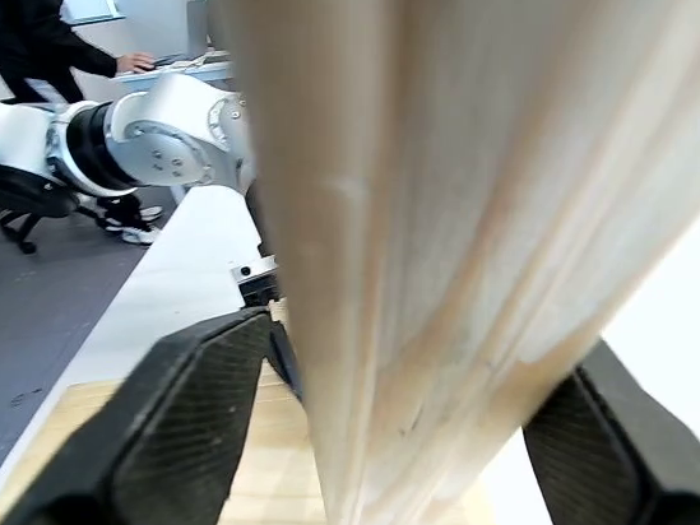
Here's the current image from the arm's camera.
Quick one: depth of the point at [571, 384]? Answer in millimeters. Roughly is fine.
roughly 60 mm
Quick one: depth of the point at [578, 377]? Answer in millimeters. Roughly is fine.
roughly 59 mm
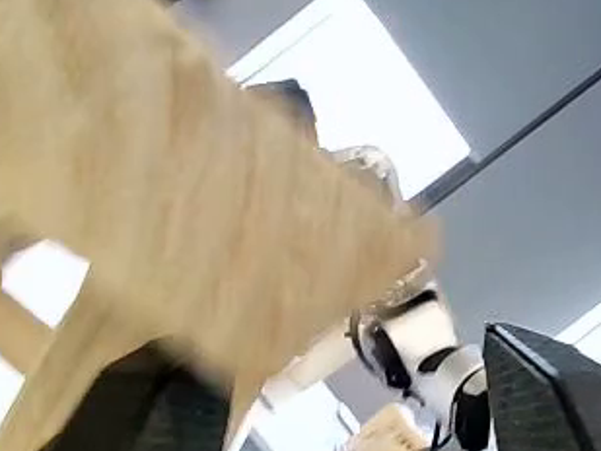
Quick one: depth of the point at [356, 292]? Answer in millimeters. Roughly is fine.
roughly 90 mm
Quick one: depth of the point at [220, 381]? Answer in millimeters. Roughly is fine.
roughly 80 mm
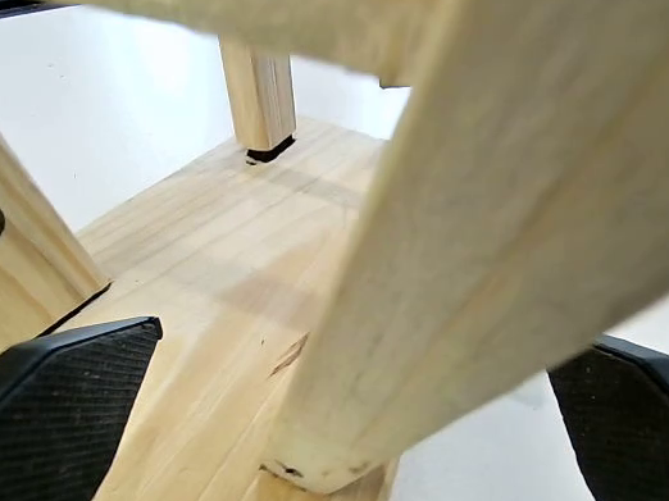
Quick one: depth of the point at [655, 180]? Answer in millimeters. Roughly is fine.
roughly 34 mm
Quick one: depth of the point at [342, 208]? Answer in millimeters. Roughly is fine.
roughly 211 mm
